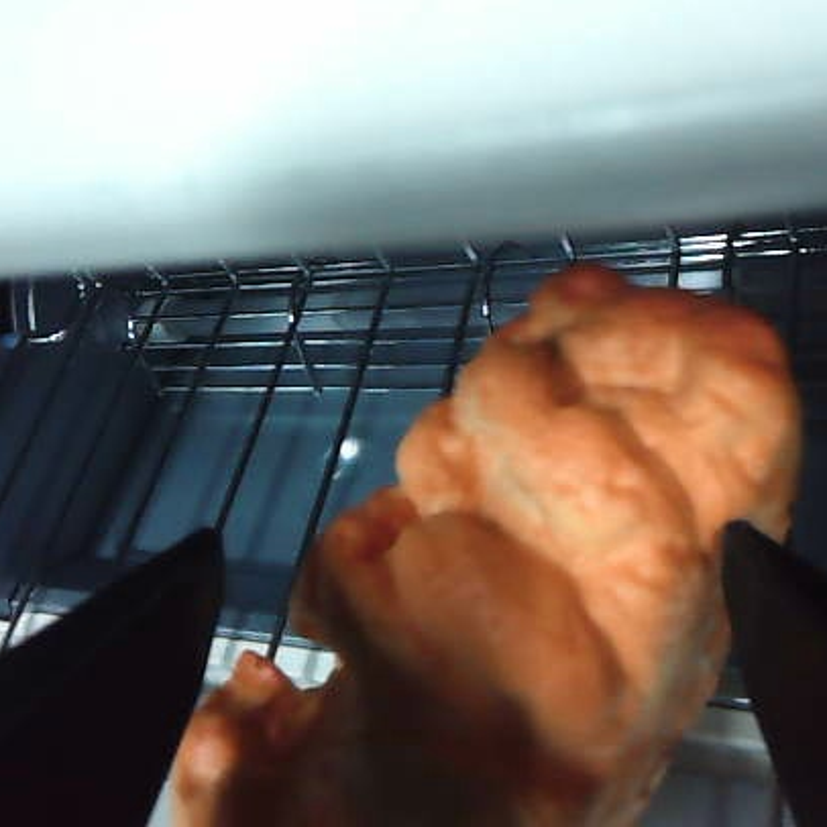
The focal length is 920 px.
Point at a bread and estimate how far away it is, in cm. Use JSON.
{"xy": [597, 502], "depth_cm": 11.0}
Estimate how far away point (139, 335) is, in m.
0.306
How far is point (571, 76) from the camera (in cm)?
7.5
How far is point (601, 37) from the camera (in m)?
0.072
